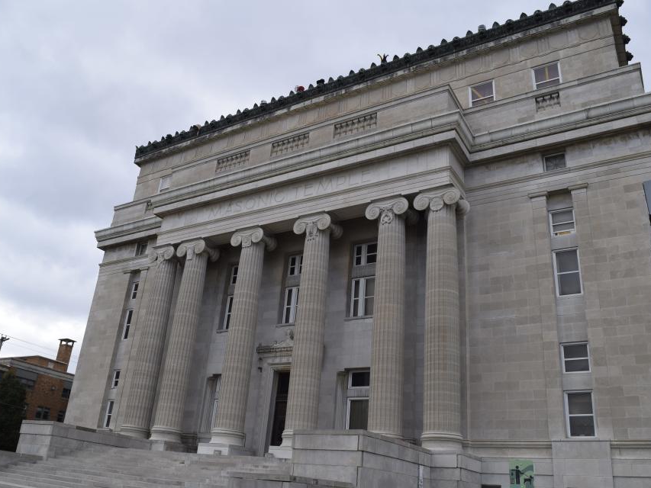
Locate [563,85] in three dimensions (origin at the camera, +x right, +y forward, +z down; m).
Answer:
(9.89, 24.97, -6.58)

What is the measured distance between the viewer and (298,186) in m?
27.0

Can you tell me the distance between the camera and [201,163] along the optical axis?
31836mm

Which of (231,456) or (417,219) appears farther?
(417,219)

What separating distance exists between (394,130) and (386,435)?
12.2 meters

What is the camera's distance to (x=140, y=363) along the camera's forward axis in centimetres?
2862

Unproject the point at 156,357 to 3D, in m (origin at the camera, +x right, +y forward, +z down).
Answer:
(-8.23, 28.97, 5.51)

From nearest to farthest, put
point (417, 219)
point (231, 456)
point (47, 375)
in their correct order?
point (231, 456) → point (417, 219) → point (47, 375)

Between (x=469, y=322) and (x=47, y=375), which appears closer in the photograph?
(x=469, y=322)

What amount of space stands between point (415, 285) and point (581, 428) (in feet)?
26.3

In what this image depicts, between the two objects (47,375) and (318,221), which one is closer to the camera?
(318,221)

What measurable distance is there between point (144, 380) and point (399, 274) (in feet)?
44.8

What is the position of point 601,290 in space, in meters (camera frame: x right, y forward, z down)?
(9.61, 20.92, 1.63)

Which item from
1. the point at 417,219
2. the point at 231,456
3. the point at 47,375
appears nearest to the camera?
the point at 231,456

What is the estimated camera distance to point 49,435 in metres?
22.6

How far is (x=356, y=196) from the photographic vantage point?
82.3ft

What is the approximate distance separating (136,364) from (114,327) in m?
6.83

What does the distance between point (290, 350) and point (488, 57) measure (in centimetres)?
1690

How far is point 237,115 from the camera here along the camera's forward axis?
36381 mm

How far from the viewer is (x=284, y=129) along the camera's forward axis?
34.0 metres

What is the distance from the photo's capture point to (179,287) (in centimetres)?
3072

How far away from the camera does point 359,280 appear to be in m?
26.4

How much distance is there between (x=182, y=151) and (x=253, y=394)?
19.0m
